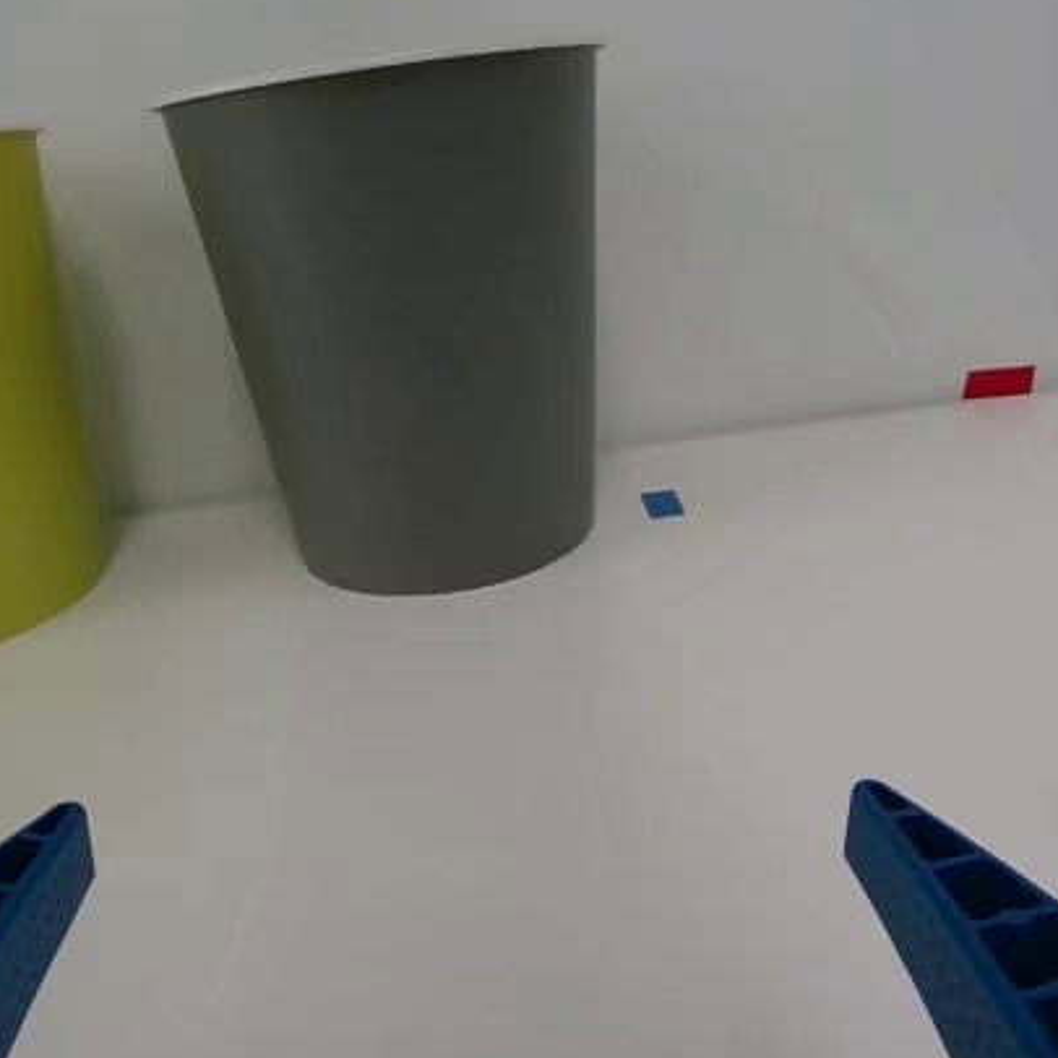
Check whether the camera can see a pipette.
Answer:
No
Give a pixel on the gray bin, and its distance along the optical axis in mm. Write "null" for anything that's not in the picture.
Answer:
<413, 329>, 424 mm
